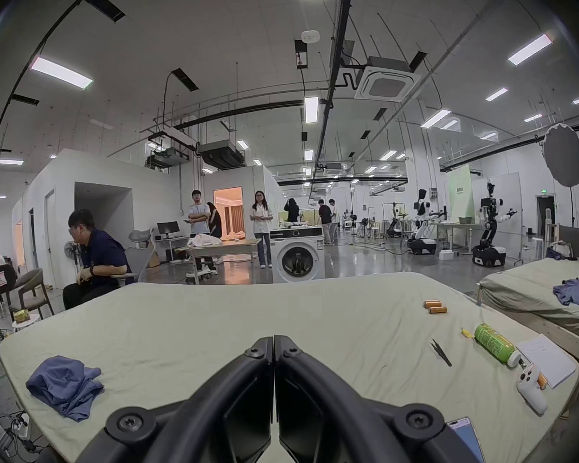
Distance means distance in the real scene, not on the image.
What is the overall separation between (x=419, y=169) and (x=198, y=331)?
7714 mm

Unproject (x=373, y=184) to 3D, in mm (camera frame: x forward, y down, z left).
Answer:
(8156, -2047, -3586)

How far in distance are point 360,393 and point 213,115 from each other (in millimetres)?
5679

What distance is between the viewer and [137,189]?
4831mm

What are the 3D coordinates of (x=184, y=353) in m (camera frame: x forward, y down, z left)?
(0.474, 0.353, 0.306)

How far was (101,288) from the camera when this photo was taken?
1080 mm

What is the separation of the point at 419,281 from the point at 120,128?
9.550 meters

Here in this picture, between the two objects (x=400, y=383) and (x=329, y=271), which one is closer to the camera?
(x=400, y=383)

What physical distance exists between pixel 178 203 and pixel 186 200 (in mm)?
419

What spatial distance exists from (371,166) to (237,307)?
29.532ft

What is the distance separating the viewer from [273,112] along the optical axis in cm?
722.6

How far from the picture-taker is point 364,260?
428.8 centimetres

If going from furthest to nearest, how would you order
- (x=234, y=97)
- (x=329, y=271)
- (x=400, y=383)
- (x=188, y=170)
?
(x=188, y=170) > (x=234, y=97) > (x=329, y=271) > (x=400, y=383)

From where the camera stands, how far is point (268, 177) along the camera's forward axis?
7782 mm

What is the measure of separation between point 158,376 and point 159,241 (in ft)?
21.012

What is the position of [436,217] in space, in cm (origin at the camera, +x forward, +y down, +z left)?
(424.1, -42.2, -361.6)

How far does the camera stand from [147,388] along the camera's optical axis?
303 mm

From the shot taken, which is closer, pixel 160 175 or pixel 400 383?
pixel 400 383

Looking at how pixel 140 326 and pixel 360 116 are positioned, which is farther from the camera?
pixel 360 116

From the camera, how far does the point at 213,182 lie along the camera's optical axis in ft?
23.981

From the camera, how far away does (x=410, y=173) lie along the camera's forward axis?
6.414 metres

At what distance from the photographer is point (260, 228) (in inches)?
162.81

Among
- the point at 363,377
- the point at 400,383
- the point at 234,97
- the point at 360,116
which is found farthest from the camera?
the point at 360,116
